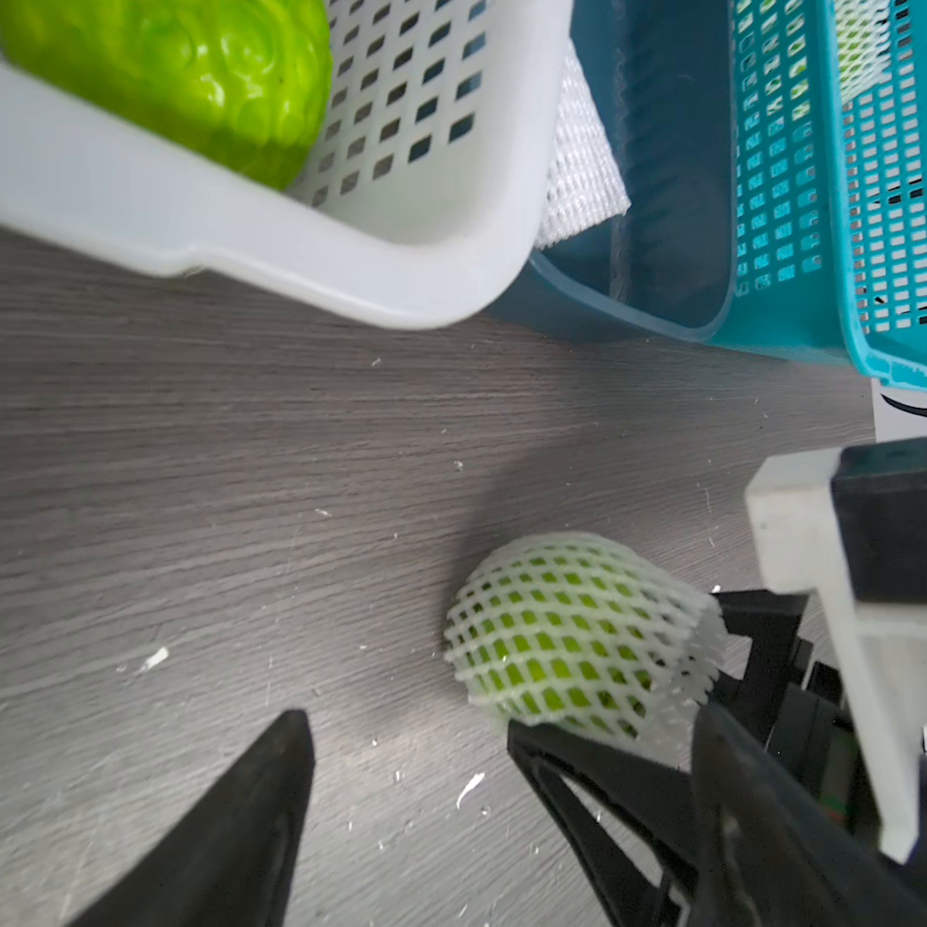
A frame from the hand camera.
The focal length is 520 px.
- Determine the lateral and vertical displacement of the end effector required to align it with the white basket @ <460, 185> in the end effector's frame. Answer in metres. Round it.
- 0.01 m left; 0.08 m up
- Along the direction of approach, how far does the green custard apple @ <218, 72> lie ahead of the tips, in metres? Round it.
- Around 0.07 m
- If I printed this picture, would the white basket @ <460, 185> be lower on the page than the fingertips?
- No
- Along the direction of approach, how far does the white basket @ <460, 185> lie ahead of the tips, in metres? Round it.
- Around 0.06 m
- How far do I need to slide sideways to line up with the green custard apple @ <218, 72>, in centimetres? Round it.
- 6 cm left
